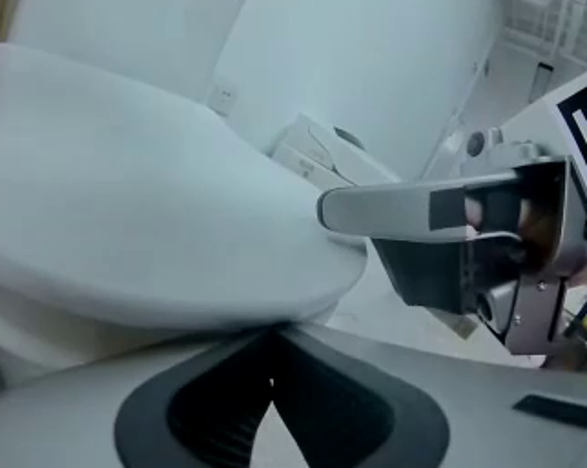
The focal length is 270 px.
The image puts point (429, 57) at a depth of 1.436 metres.
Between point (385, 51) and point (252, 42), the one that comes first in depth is point (252, 42).
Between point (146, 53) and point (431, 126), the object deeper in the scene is point (431, 126).
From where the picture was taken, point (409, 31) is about 1.155 metres away.
